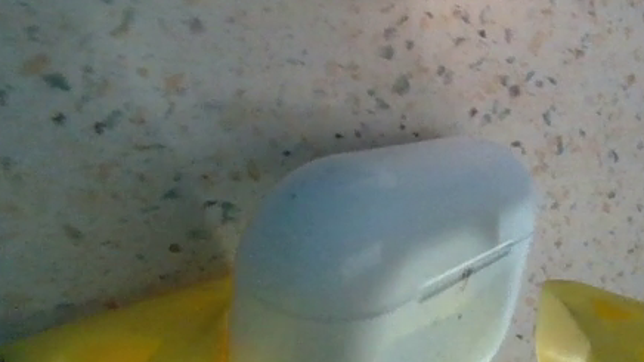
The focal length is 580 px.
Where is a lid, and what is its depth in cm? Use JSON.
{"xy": [359, 231], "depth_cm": 6.8}
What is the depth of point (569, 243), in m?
0.140
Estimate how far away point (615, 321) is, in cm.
7.2
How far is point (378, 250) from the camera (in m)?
0.068
